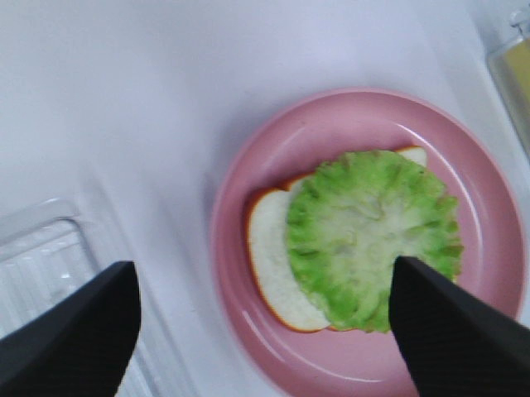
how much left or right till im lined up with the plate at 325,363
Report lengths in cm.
Right: 4.2 centimetres
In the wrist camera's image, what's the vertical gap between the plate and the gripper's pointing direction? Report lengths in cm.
Down: 13.7 centimetres
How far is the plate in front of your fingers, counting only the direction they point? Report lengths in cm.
10.9 centimetres
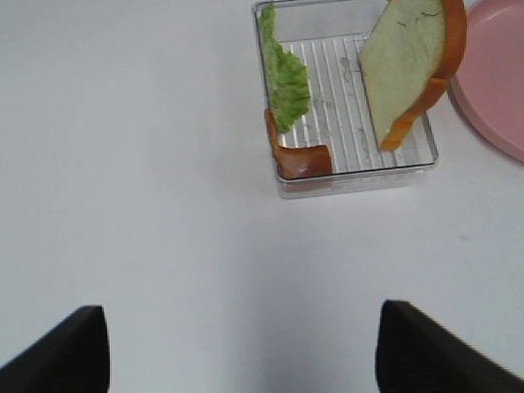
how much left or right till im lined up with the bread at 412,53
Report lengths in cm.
Right: 13.9 centimetres
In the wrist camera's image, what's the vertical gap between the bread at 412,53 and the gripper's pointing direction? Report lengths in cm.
Up: 4.8 centimetres
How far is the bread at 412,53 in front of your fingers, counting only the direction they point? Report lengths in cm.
30.3 centimetres
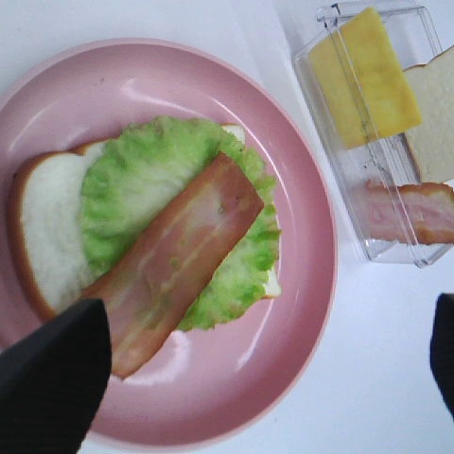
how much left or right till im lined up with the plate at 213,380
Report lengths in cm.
Left: 3.0 centimetres
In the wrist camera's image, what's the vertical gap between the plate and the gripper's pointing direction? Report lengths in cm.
Down: 11.1 centimetres
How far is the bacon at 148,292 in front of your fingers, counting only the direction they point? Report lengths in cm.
8.8 centimetres
